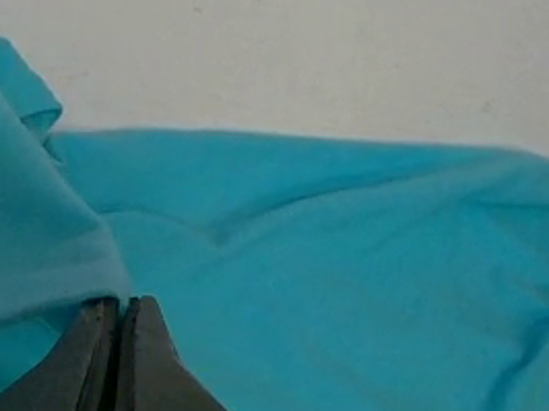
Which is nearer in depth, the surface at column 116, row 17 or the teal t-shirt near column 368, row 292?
surface at column 116, row 17
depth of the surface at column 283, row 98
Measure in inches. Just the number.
12.3
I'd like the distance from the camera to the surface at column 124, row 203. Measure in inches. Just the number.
10.7
